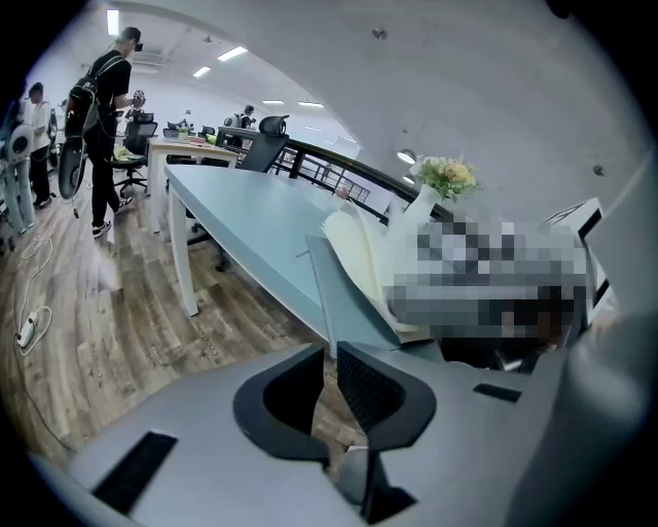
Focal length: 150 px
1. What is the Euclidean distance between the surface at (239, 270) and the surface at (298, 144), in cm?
108.7
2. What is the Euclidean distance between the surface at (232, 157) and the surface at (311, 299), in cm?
173.8
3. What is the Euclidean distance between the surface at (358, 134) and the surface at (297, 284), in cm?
498.2
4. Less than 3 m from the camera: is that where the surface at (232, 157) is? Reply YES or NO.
YES
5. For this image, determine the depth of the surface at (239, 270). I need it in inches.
44.5
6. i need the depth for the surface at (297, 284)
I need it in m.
0.169
